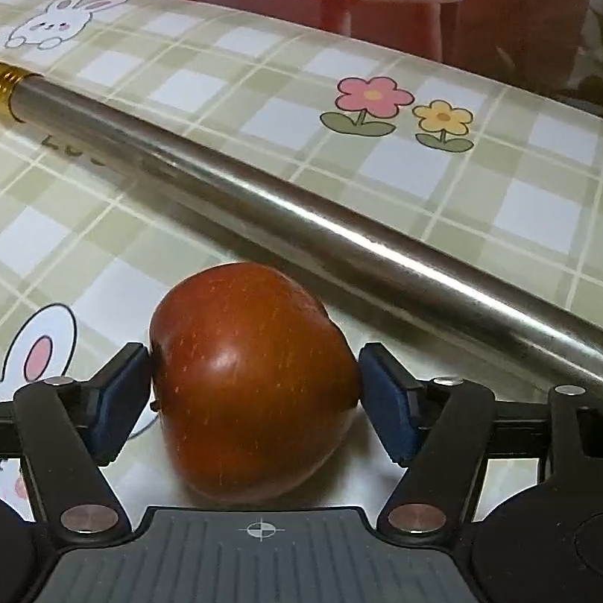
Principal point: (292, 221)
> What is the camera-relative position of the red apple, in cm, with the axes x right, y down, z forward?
(-0.1, 3.1, 11.7)
